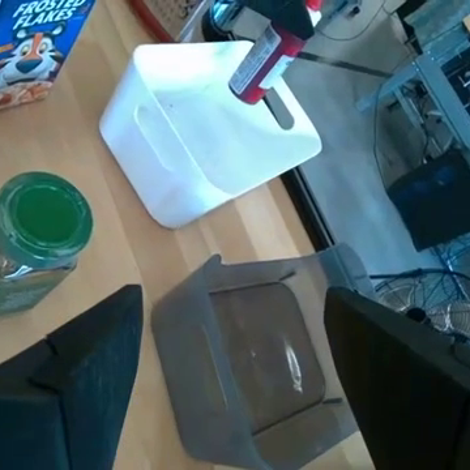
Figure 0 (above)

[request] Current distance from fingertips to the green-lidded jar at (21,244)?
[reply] about 114mm
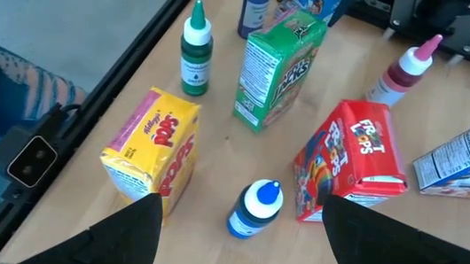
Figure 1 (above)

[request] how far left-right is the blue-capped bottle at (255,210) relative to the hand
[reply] 17mm to the right
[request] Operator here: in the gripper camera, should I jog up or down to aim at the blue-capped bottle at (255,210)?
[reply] down
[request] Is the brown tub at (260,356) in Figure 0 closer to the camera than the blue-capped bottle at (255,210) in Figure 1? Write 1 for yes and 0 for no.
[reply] 0
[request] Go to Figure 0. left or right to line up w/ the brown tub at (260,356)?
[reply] right
